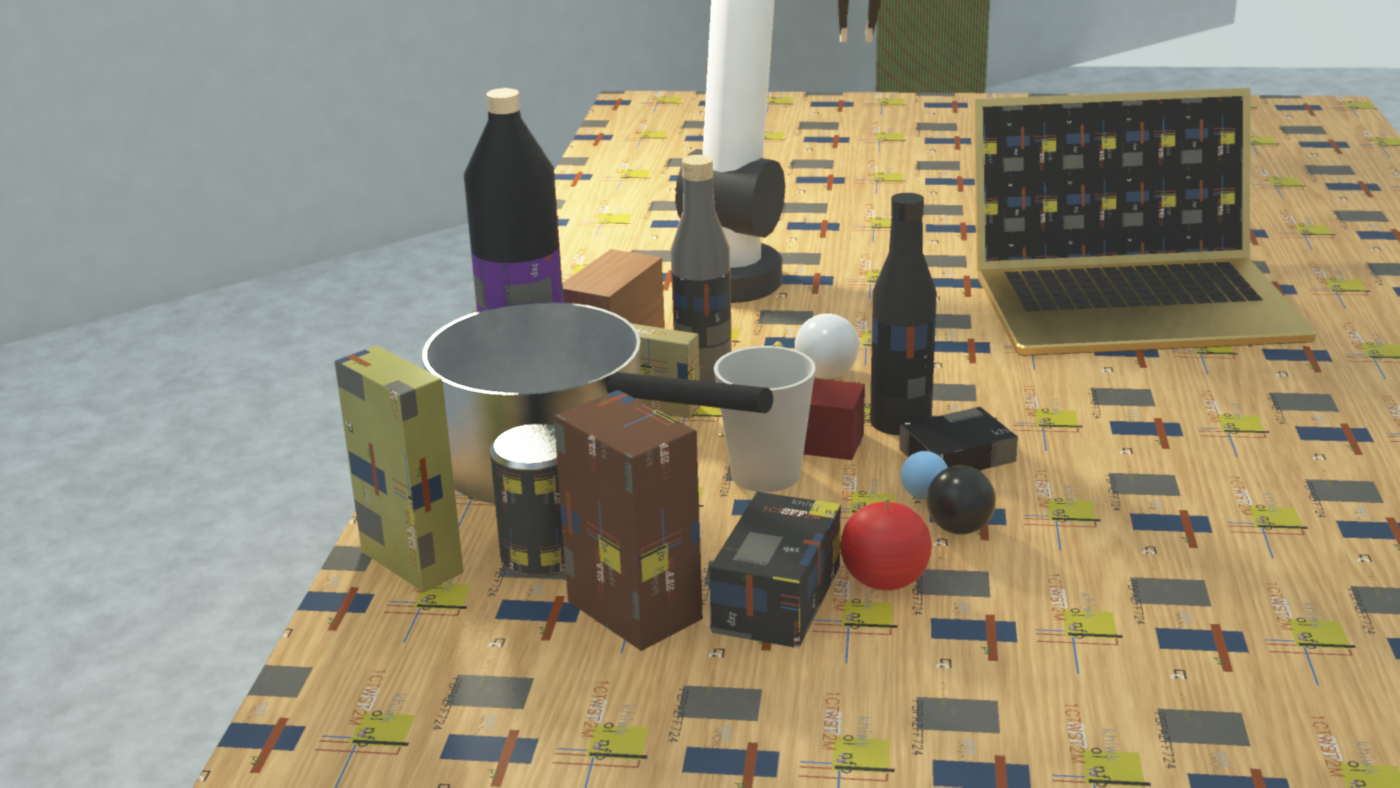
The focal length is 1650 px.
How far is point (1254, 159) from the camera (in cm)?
227.0
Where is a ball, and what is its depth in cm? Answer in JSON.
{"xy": [921, 472], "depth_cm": 145.5}
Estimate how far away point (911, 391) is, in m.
1.57
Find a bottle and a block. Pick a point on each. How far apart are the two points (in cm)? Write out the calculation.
Bottle: pixel (903, 324), depth ~ 153.5 cm
Block: pixel (835, 419), depth ~ 153.3 cm
Difference in the image plane ~ 10.9 cm
Depth difference = 153.5 - 153.3 = 0.2 cm
Total distance = sqrt(difference in the image plane**2 + depth difference**2) = sqrt(10.9**2 + 0.2**2) = 10.9 cm
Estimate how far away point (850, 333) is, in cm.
167.2
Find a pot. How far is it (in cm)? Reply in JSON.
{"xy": [542, 363], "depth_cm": 163.6}
